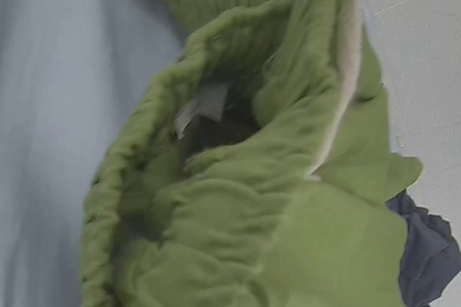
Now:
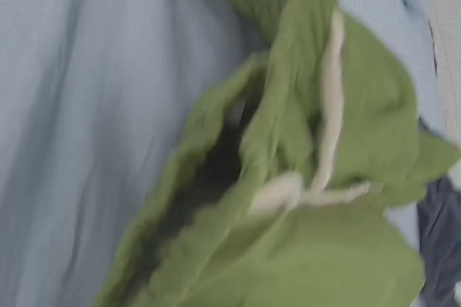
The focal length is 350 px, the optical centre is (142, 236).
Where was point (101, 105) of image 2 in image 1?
[28, 160]
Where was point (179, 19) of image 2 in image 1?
[117, 60]
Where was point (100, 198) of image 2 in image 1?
[32, 269]
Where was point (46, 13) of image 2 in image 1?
out of view
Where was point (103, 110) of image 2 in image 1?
[31, 166]
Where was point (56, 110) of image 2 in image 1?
out of view
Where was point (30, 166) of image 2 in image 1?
out of view
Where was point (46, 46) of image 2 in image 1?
out of view
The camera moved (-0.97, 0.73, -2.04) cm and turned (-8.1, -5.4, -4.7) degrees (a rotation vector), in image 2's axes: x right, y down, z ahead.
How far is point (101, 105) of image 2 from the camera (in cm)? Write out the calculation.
Same point in image 1: (28, 160)
Lens distortion: too large to triangulate
Depth ≈ 13.8 cm
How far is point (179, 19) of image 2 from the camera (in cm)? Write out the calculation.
Same point in image 1: (117, 60)
Lens distortion: too large to triangulate
Depth ≈ 16.4 cm
